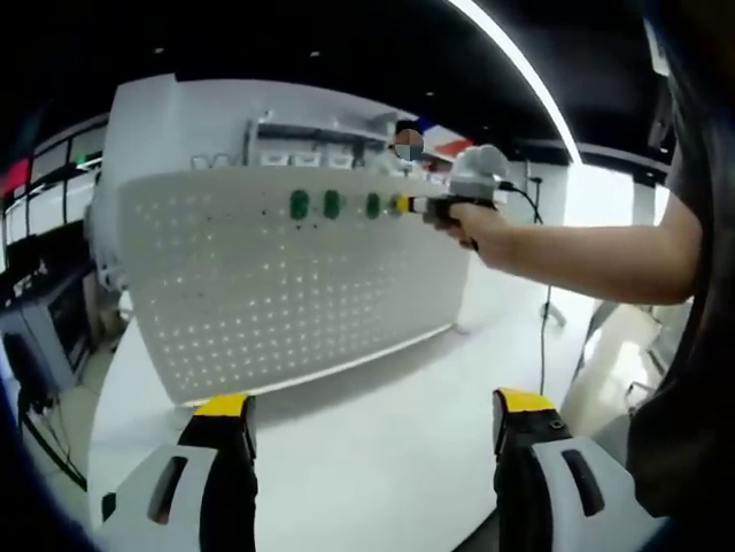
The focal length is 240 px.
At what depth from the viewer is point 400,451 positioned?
29.3 cm

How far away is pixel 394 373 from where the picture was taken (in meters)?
0.47

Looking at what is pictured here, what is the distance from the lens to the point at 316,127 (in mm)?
2002

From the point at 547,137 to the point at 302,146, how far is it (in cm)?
446.6

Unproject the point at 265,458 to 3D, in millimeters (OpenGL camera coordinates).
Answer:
(-148, -250, -255)

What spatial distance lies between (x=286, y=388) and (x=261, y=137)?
2.61 metres

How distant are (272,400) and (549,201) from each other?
5912 mm

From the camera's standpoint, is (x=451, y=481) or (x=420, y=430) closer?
(x=451, y=481)

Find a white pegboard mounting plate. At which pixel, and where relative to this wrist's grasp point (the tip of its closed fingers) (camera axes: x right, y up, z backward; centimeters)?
(287, 288), offset (-12.4, 4.0, -23.3)

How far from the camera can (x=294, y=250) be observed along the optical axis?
1.133 ft

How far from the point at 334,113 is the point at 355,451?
128.90 inches

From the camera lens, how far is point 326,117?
2.50 m

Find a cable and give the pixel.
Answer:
[544, 334]

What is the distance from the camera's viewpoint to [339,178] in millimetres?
348

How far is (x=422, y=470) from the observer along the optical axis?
25.9cm

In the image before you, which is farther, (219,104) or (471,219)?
(219,104)

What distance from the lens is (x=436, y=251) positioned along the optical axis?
52.6cm

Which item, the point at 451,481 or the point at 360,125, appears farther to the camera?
the point at 360,125

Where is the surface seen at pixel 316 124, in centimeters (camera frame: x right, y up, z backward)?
(-52.7, 151.1, -198.0)
